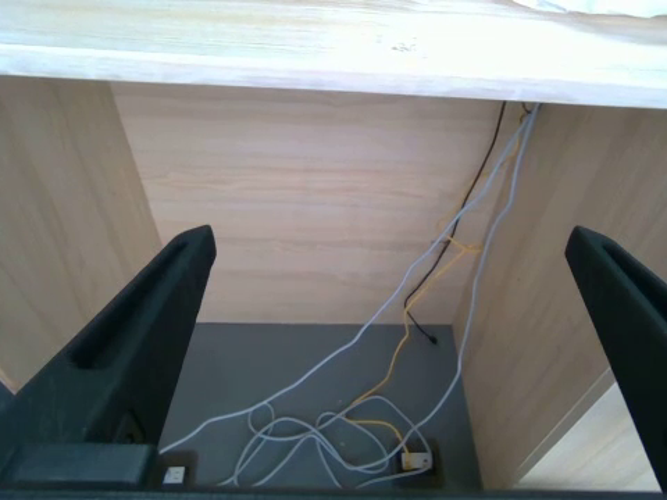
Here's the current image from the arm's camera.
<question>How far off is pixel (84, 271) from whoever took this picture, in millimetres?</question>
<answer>It's about 743 mm away.</answer>
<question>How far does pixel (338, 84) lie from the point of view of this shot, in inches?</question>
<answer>11.1 in or so.</answer>
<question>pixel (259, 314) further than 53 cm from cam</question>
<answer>yes</answer>
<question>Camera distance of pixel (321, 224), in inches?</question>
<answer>Its depth is about 41.8 in.</answer>
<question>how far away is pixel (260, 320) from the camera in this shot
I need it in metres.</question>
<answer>Around 1.317 m.</answer>
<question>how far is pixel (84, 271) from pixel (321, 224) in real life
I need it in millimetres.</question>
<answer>About 484 mm apart.</answer>
